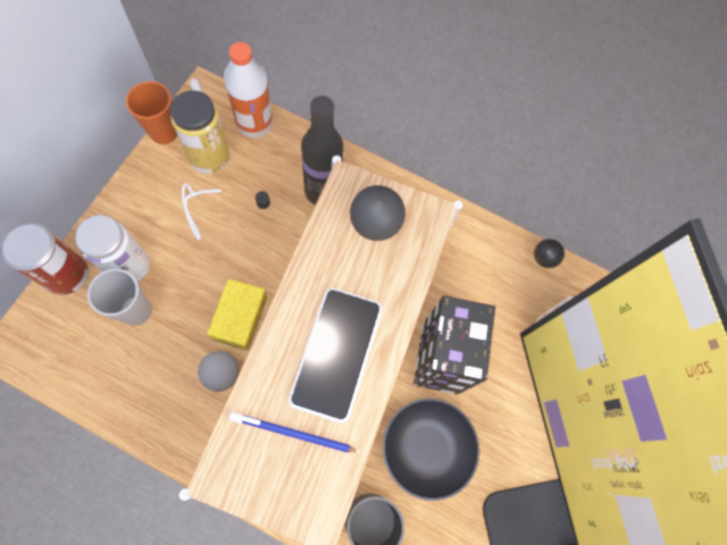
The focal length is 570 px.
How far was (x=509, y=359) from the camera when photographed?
859 millimetres

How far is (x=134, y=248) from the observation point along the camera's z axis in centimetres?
79.4

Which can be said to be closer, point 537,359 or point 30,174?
point 537,359

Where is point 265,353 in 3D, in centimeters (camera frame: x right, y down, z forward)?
(-11.2, 9.2, 64.7)

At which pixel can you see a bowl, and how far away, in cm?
(431,450), 80.6 cm

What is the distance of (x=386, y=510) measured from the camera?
0.777 m

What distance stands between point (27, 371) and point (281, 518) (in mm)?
459

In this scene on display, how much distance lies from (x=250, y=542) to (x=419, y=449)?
796 mm

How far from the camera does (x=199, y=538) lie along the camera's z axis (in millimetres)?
1384

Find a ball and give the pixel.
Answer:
(218, 370)

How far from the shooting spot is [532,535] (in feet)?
2.538

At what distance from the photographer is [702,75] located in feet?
6.355

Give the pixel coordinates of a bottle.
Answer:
(248, 92)

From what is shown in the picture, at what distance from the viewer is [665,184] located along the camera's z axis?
1.790 m

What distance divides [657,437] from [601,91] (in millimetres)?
1670

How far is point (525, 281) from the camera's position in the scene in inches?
35.49

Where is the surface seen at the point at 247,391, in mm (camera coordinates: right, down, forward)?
(-129, 132, 633)

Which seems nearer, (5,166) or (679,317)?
(679,317)

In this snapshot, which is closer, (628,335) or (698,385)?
(698,385)

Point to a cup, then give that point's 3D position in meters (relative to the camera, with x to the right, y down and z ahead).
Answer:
(118, 296), at (-0.353, 0.035, 0.821)

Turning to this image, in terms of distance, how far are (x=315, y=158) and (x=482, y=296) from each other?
33.6 centimetres
